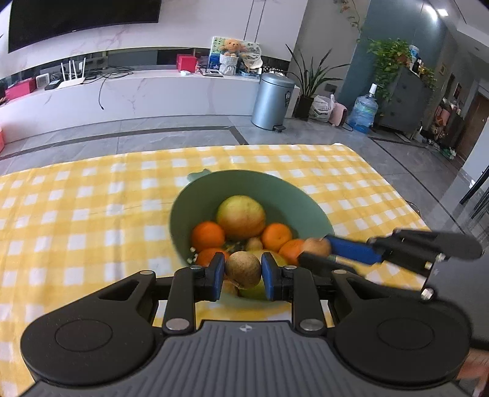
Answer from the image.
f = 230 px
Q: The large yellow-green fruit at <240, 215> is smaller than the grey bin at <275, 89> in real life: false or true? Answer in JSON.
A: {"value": "true"}
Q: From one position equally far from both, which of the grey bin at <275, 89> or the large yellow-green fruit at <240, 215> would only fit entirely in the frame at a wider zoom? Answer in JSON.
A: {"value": "the grey bin"}
